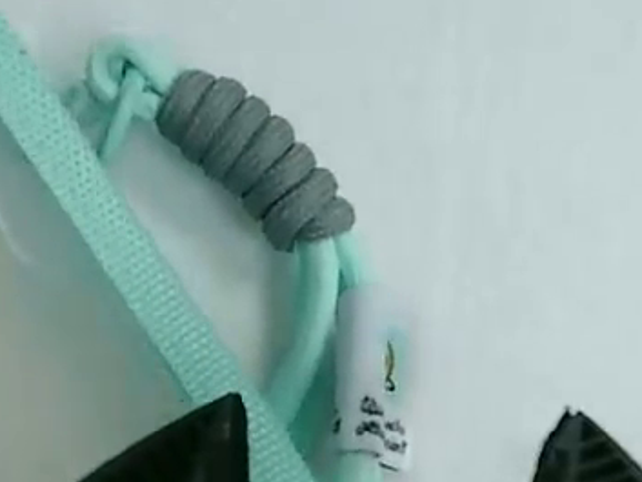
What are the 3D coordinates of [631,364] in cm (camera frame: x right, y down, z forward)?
(6.6, 2.6, 17.7)

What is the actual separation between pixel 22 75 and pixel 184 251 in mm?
48

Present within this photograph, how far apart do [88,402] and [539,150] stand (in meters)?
0.111

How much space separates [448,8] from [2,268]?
4.44 inches

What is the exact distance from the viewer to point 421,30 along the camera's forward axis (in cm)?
18.8

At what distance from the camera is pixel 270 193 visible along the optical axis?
0.170 metres

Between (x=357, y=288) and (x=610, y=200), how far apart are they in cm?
6.1

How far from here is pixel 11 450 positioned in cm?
15.8

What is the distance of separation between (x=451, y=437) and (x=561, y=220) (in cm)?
5.3

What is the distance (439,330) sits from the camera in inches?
6.86

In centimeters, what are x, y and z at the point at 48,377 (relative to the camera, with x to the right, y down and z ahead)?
(-5.5, 2.7, 16.2)

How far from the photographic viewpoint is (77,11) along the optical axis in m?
0.178

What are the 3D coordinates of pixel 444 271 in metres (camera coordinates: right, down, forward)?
(0.027, 0.007, 0.177)

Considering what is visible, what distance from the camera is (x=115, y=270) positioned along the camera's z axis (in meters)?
0.160

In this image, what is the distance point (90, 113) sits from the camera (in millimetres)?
172

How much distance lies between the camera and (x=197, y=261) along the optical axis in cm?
17.1

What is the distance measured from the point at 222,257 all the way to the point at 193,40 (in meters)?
0.048

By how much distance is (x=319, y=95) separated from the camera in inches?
7.16
